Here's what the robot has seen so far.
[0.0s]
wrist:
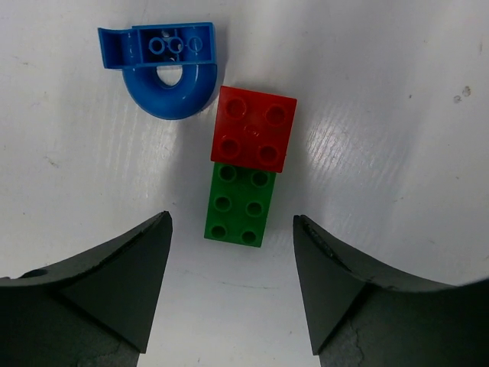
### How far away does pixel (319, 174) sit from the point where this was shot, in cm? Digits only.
15.7

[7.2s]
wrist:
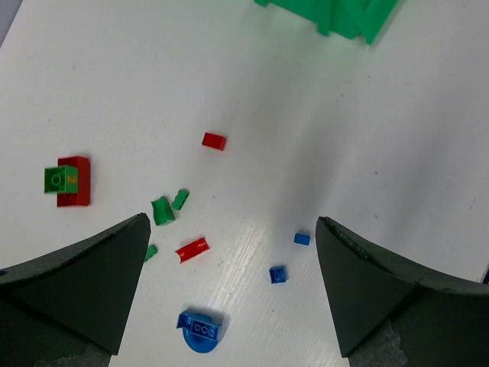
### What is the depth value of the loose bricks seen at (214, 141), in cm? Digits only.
35.0

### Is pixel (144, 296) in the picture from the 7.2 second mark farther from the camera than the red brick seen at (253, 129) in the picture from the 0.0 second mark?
Yep.

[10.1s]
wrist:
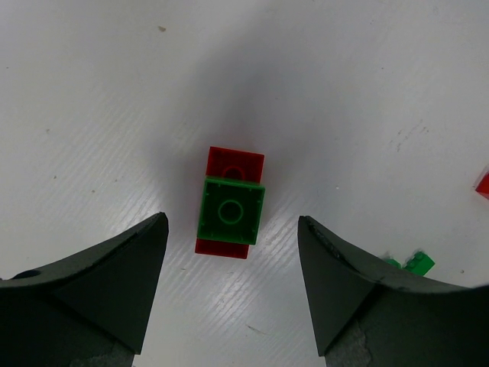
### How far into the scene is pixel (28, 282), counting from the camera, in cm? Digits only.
6.7

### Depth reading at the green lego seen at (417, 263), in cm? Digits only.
21.2

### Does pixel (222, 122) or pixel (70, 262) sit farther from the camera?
pixel (222, 122)

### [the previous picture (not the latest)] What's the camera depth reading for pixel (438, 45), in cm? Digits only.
31.5

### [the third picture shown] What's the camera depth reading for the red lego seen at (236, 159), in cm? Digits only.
17.0

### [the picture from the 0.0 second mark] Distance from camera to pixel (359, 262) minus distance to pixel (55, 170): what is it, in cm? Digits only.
-7.4

